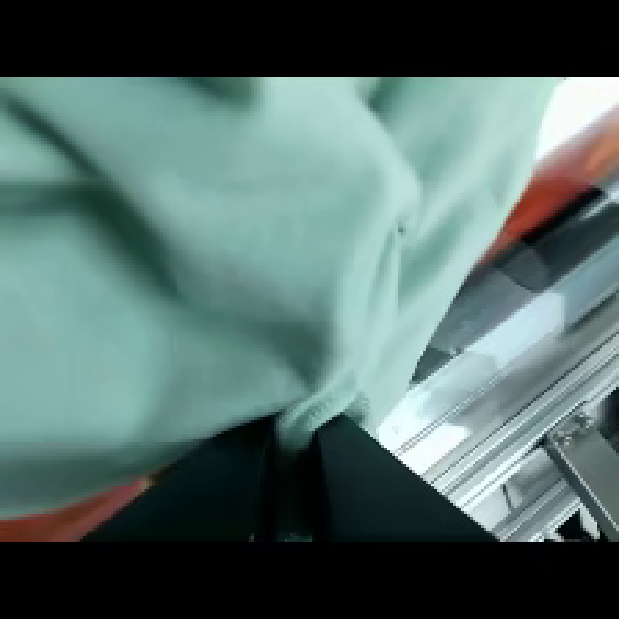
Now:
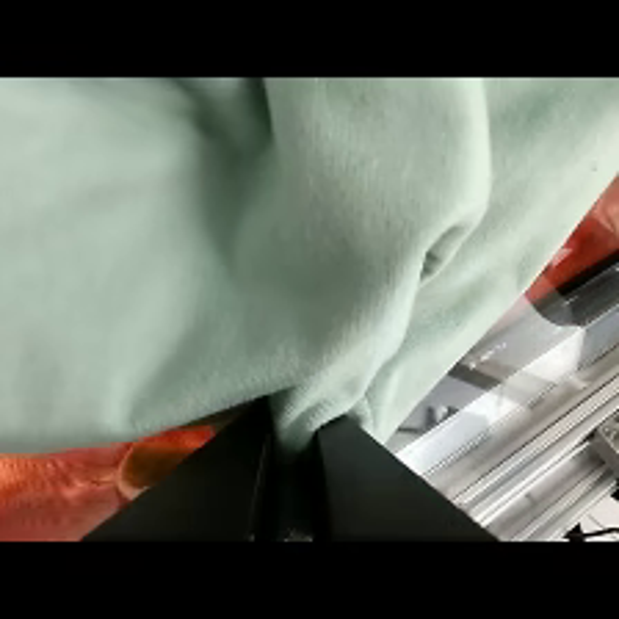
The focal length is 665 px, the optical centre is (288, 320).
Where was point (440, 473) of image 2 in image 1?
hidden
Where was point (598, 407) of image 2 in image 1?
[551, 405]
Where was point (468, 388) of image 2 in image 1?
hidden
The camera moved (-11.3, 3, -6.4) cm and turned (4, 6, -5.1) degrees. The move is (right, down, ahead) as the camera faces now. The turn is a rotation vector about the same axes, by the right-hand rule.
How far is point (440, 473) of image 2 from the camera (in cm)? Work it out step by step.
In image 1: hidden, so can't triangulate
Depth ≈ 39.7 cm
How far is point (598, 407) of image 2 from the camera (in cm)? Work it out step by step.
In image 1: (551, 405)
Lens distortion: small
Without the rotation = (551, 405) rotated by (-4, -6, 5.1) degrees = (466, 469)
Parallax in x = 466 − 598 = -132 px
Pixels from centre = 466 − 288 = 178 px
Depth = (focal length × move right − pixels from centre × move ahead) / parallax = (665 × (-11.3) − 178 × (-6.4)) / (-132) = (-7514.5 − (-1139.2)) / (-132) = -6375.3 / (-132) = 48.3 cm
